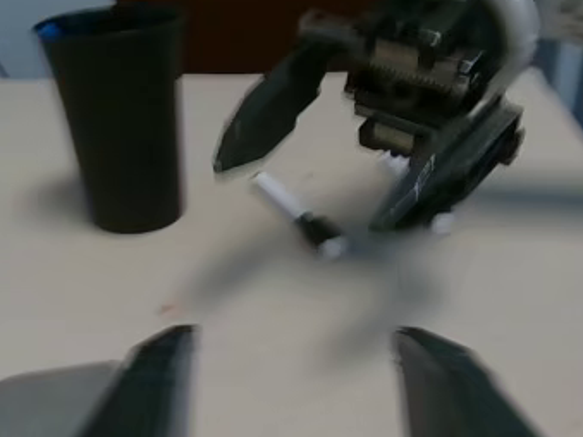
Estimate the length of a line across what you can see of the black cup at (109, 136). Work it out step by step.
Physical span ≈ 12.9 cm
Edge pixels: (109, 9), (109, 229)
Span in pixels = 229 - 9 = 220 px
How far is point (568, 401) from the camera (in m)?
0.253
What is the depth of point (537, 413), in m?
0.250
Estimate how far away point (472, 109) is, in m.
0.270
